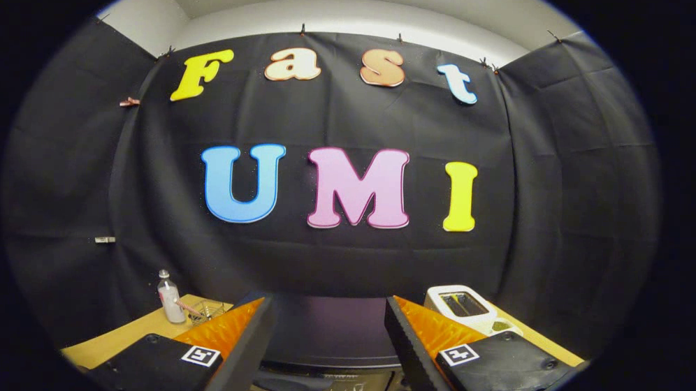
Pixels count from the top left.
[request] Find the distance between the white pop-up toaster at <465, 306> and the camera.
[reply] Approximately 0.396 m.
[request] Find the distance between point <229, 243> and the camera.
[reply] Approximately 0.729 m.
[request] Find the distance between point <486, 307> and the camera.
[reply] Approximately 0.353 m.
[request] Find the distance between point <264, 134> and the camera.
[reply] Approximately 0.793 m.
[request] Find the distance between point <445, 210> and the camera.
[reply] Approximately 0.838 m.
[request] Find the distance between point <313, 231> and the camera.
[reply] Approximately 0.778 m.
